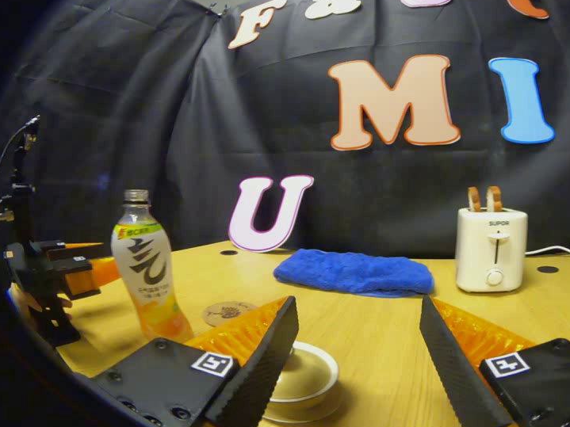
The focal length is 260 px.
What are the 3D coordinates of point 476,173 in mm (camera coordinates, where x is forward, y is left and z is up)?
(518, -493, 116)

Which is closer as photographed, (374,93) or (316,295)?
(316,295)

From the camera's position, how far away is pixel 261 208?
875 mm

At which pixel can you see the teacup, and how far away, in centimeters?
(308, 373), 23.1 centimeters

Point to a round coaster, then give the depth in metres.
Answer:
[227, 313], 0.405 metres

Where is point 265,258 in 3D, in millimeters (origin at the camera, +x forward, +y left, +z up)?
(751, 61, -151)

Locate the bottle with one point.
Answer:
(147,276)

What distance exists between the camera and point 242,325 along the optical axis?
12.4cm

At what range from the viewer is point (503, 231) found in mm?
305

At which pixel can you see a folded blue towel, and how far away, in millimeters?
(355, 272), 506 millimeters

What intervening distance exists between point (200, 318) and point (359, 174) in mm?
582

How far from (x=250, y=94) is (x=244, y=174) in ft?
1.165

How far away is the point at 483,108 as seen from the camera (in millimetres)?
478

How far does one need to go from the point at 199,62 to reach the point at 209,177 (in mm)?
722

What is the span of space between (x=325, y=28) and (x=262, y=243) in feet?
2.988

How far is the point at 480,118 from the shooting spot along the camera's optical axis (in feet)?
1.598

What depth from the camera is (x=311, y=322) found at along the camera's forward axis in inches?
14.47

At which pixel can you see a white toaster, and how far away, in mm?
[491, 249], 322 mm

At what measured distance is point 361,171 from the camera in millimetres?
693

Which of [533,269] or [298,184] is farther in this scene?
[298,184]

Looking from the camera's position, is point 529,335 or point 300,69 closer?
point 529,335

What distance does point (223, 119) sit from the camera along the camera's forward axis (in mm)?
946
